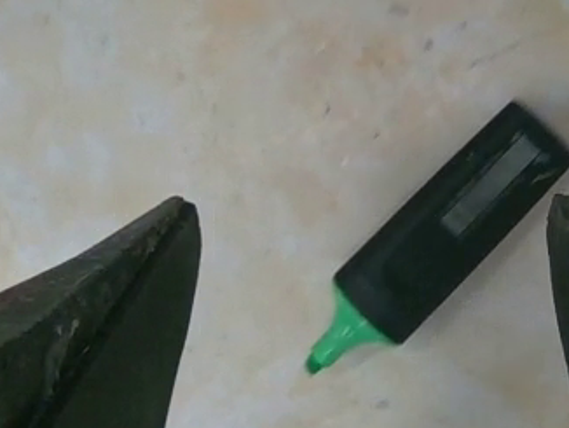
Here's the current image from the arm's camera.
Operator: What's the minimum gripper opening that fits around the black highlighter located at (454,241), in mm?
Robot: roughly 26 millimetres
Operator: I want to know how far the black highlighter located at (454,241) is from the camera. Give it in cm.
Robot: Approximately 20.7 centimetres.
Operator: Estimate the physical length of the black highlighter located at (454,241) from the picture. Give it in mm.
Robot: Around 99 millimetres long.
